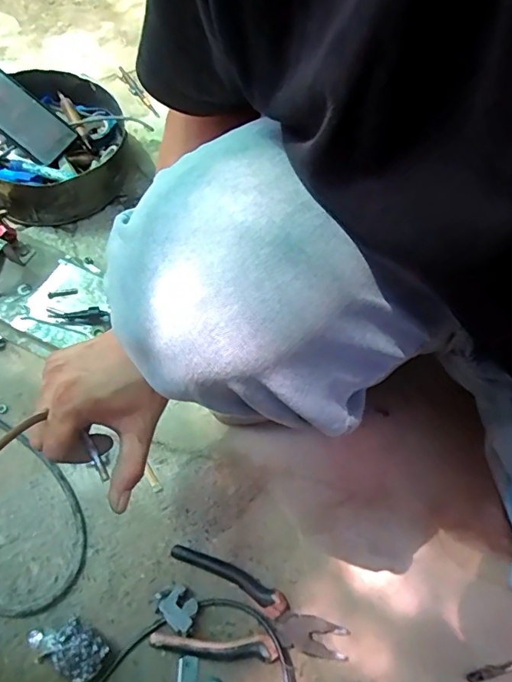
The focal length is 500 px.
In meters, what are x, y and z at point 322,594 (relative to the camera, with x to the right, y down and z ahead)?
(0.068, 0.267, 0.564)

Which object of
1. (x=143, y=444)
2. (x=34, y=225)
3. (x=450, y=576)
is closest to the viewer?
(x=143, y=444)

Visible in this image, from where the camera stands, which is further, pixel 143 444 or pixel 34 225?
pixel 34 225

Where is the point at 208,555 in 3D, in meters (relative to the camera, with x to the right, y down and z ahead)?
(-0.053, 0.231, 0.560)

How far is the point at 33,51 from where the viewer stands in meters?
0.872

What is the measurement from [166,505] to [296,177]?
0.447 m

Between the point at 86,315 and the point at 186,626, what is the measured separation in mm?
363

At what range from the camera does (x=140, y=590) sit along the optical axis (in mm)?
534

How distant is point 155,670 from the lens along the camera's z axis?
1.666 feet

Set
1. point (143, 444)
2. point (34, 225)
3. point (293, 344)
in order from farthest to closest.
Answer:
point (34, 225)
point (143, 444)
point (293, 344)

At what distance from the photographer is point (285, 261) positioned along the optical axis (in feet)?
0.705

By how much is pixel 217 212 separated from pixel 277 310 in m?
0.051

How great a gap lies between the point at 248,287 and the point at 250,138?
0.105 m

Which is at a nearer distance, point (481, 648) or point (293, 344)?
point (293, 344)

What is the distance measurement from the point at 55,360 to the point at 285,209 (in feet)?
0.774

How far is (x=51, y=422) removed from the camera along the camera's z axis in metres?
0.349

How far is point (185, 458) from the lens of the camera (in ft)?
1.977

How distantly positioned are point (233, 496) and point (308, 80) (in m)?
0.490

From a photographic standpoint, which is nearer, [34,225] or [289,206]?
[289,206]

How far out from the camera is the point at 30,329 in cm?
61.9

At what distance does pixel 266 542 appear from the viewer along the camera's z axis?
0.576 metres

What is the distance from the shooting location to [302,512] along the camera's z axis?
0.592 meters

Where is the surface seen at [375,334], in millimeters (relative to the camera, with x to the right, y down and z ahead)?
(62, -5, 268)
